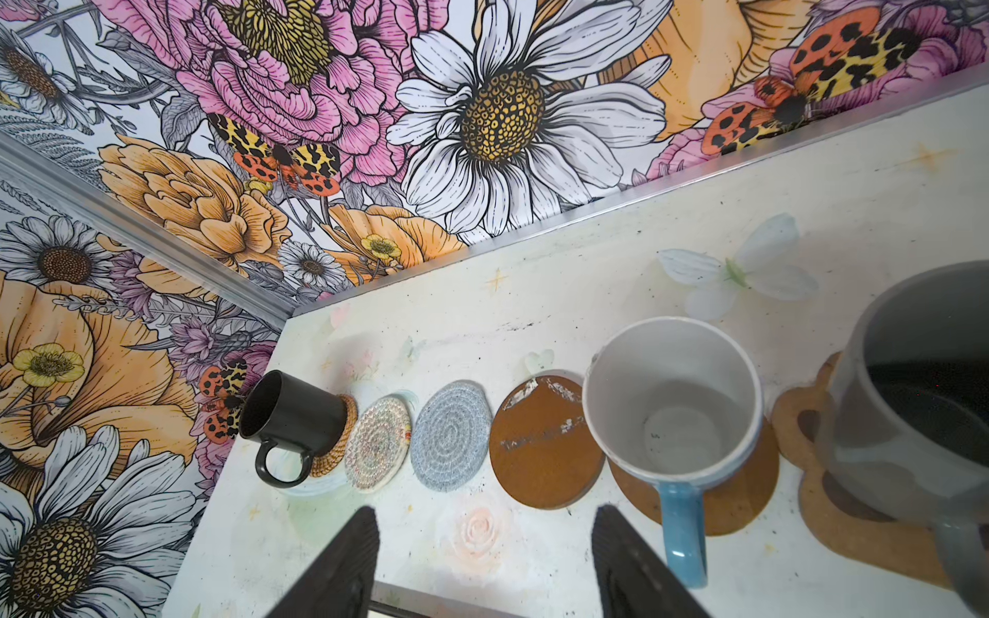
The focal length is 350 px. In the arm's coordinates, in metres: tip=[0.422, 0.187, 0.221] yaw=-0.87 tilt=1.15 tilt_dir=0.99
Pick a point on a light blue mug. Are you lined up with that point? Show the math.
Light blue mug: pixel (674, 407)
Where the gripper would land, going straight down: (639, 556)
Error right in the image ≈ 0.050 m
Error up in the image ≈ 0.085 m
Image right, in the arm's axes = (cos(yaw), sin(yaw)) = (cos(-0.87), sin(-0.87)) = (0.645, -0.764)
Image up, in the arm's axes = (-sin(yaw), cos(yaw)) = (0.764, 0.645)
Move = error right * image right + error up * image up = 0.050 * (0.645, -0.764) + 0.085 * (0.764, 0.645) = (0.097, 0.017) m
New position = tip + move = (0.422, 0.187) + (0.097, 0.017) = (0.519, 0.204) m
Distance to move = sqrt(0.097^2 + 0.017^2) = 0.098 m
Lined up (within 0.02 m)? 0.098 >= 0.02, so no
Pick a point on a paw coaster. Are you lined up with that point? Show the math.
Paw coaster: pixel (797, 423)
Where the gripper would land, going straight down: (639, 556)
Error right in the image ≈ 0.117 m
Error up in the image ≈ 0.066 m
Image right, in the arm's axes = (cos(yaw), sin(yaw)) = (cos(-0.87), sin(-0.87)) = (0.645, -0.764)
Image up, in the arm's axes = (-sin(yaw), cos(yaw)) = (0.764, 0.645)
Move = error right * image right + error up * image up = 0.117 * (0.645, -0.764) + 0.066 * (0.764, 0.645) = (0.126, -0.047) m
New position = tip + move = (0.422, 0.187) + (0.126, -0.047) = (0.548, 0.140) m
Distance to move = sqrt(0.126^2 + (-0.047)^2) = 0.134 m
Lined up (within 0.02 m)? 0.134 >= 0.02, so no
